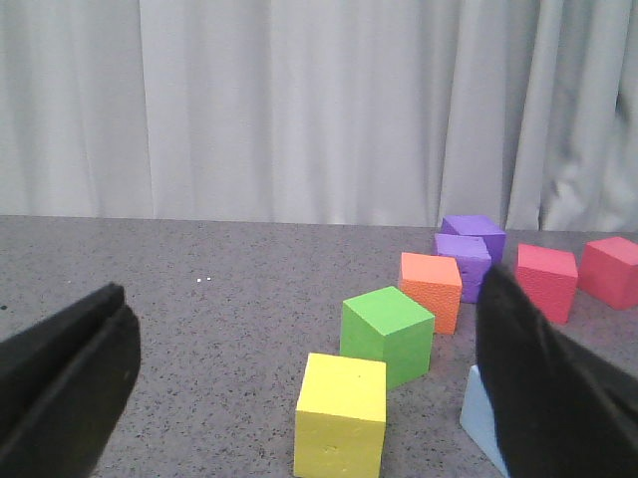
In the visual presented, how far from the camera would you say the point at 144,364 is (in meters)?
0.45

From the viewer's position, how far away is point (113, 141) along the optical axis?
722mm

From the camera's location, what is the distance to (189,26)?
67.6cm

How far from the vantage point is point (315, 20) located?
679 millimetres

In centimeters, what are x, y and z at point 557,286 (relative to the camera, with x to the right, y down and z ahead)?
(25.4, 7.4, 52.7)

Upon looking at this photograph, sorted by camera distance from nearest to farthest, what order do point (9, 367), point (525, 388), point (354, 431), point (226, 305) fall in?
point (9, 367) < point (525, 388) < point (354, 431) < point (226, 305)

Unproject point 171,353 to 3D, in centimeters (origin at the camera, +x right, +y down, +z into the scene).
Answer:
(-14.1, 13.0, 46.9)

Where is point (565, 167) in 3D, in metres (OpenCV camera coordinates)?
(0.379, -0.076, 0.760)

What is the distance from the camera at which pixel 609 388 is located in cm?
6.8

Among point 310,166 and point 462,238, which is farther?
point 310,166

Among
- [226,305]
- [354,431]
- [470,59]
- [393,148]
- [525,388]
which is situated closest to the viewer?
[525,388]

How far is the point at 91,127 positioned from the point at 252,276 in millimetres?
337

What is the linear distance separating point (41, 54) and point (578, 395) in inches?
31.27

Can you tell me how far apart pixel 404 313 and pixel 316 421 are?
143mm

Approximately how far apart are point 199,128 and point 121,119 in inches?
4.44

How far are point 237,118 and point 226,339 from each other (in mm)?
349

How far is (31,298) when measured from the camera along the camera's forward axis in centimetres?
54.4

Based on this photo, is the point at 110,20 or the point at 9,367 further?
the point at 110,20

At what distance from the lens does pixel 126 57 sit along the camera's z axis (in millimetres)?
687

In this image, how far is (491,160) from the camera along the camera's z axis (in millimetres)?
735

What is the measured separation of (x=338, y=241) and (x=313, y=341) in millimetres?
241

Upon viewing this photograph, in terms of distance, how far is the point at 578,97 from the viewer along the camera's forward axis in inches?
28.21

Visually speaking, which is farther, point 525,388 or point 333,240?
point 333,240
